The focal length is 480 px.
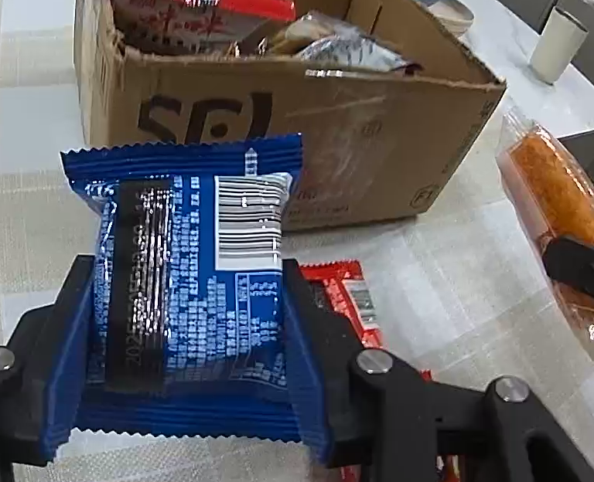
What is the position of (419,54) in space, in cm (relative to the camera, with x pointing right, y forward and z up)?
(8.2, 27.9, 11.2)

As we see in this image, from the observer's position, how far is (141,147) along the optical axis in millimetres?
123

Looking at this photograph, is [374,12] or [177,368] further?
[374,12]

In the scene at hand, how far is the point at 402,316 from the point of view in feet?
0.815

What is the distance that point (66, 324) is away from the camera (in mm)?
89

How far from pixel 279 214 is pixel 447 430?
7.0 cm

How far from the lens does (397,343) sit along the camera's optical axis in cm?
23.7

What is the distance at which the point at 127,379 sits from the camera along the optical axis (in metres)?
0.100

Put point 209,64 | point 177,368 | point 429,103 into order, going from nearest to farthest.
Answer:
point 177,368
point 209,64
point 429,103

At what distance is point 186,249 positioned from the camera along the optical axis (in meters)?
0.112

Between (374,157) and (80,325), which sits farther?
(374,157)

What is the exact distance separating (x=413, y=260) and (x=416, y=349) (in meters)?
0.058

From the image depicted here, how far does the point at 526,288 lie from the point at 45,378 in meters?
0.301

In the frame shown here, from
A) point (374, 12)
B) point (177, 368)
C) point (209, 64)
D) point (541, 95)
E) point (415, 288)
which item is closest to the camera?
point (177, 368)

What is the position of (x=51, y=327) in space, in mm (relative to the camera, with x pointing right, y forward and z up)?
(-48, 87, -19)

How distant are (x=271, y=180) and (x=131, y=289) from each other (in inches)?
1.87

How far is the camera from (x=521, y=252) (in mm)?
318

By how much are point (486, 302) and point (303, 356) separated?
21.5 centimetres

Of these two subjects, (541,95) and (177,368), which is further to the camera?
(541,95)

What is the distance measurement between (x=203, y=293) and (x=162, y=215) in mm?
22

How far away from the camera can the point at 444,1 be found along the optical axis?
0.775 meters

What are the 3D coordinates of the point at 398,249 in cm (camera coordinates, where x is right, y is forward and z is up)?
(6.0, 27.7, -0.7)

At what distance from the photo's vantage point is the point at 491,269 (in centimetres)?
29.5
